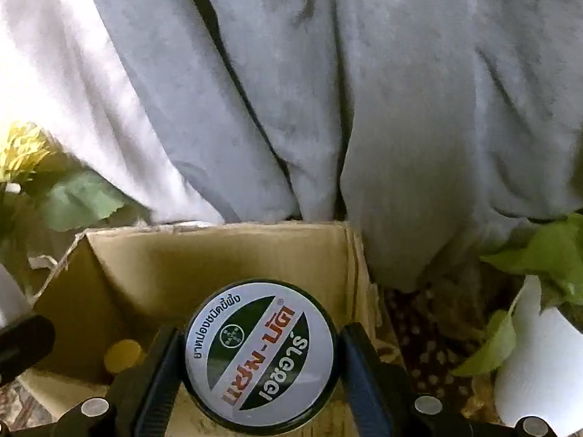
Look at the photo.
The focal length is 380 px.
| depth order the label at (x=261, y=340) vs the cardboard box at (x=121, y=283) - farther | The cardboard box |
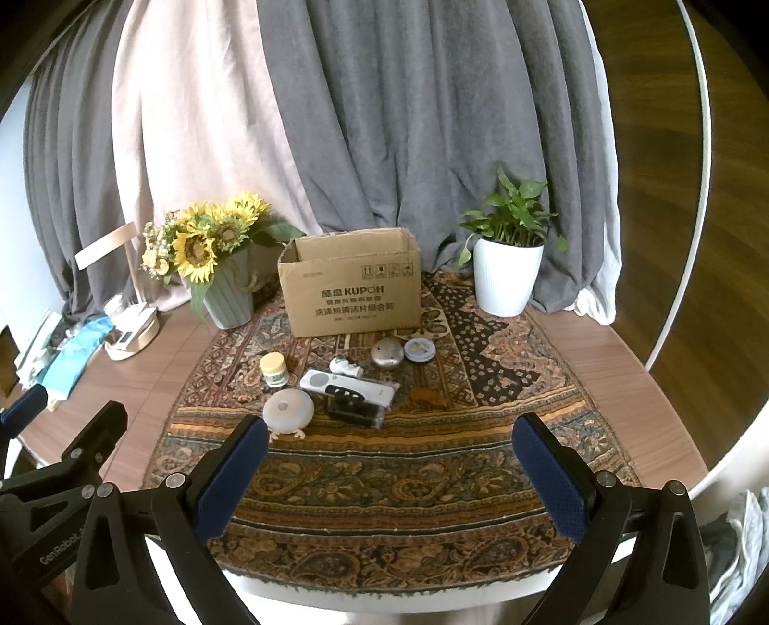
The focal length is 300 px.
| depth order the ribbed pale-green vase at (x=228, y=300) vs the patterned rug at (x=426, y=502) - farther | The ribbed pale-green vase |
